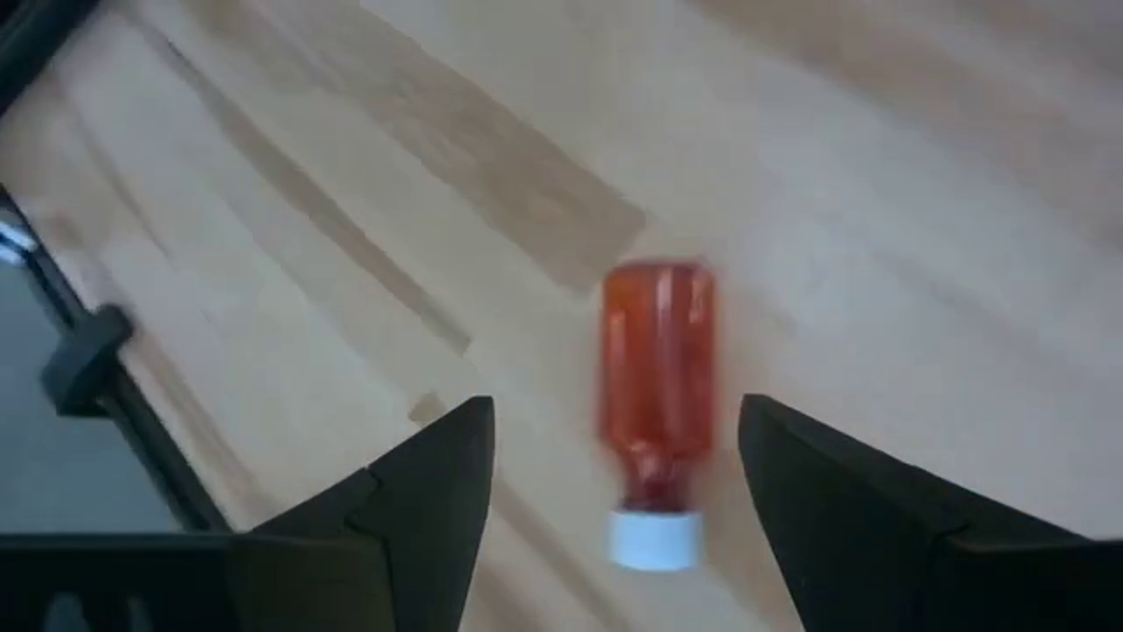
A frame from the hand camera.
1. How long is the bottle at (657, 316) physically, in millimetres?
around 105 mm
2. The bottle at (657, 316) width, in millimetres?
Looks like 39 mm.
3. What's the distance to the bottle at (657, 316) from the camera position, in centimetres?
Close to 20.3 cm.
